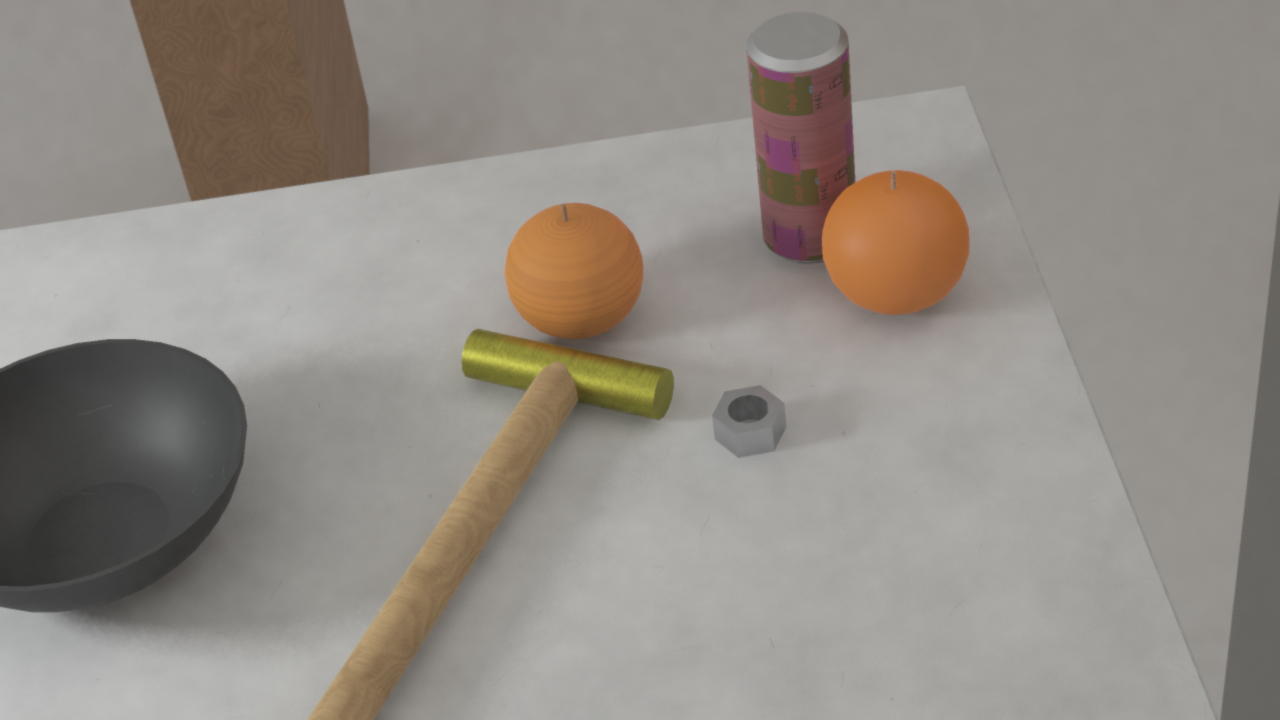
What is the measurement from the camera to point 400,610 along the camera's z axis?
3.244 ft

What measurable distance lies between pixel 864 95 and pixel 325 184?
1.66m

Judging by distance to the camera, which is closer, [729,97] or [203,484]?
[203,484]

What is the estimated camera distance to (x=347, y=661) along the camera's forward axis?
38.29 inches

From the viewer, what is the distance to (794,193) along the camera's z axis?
3.772 feet

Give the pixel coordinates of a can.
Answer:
(800, 128)

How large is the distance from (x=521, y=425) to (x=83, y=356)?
23.4cm

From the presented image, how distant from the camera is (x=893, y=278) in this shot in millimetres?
1102

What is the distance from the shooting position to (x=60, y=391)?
43.87 inches

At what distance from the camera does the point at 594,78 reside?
2.96m

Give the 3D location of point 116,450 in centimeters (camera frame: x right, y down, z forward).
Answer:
(-27.2, 4.7, 111.5)

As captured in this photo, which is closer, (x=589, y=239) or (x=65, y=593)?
(x=65, y=593)

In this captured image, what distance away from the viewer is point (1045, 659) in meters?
0.96

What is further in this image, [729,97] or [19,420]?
[729,97]

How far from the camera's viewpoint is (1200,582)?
216.1 cm

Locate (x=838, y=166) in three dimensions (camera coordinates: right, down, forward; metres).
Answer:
(0.106, -0.103, 1.144)

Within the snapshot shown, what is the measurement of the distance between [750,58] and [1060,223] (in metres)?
1.57

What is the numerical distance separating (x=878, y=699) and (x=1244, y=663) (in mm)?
786

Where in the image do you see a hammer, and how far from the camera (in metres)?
[486, 496], 1.041 metres
